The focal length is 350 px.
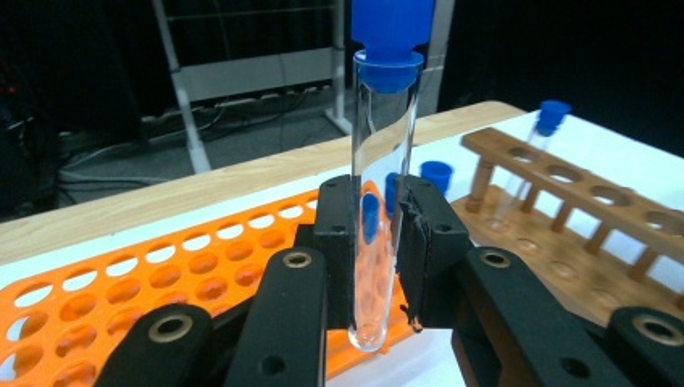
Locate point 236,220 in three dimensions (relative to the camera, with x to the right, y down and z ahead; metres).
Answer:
(-0.075, 0.018, 0.249)

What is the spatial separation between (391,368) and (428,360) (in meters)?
0.024

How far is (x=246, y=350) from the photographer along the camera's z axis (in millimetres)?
50

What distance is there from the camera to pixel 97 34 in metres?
1.236

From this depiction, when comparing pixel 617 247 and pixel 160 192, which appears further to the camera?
pixel 160 192

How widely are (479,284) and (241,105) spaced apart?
2.220 m

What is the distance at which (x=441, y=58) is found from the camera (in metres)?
2.687

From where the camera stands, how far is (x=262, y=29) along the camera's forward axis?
186.7 cm

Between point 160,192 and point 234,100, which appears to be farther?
point 234,100

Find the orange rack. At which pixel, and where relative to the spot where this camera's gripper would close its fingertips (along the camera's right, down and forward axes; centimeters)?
(162, 273), offset (-12.0, 4.1, 10.0)

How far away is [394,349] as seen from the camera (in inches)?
8.79

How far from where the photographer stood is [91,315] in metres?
0.186

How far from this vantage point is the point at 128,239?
0.296 metres

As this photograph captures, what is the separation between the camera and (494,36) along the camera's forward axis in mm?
1250

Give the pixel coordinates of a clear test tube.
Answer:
(384, 200)

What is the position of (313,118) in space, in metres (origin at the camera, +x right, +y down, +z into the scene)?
(-0.160, -0.429, 1.984)

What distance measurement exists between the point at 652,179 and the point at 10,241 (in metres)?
0.653

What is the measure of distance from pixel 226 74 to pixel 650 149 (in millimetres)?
1513

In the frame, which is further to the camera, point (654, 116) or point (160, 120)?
point (160, 120)
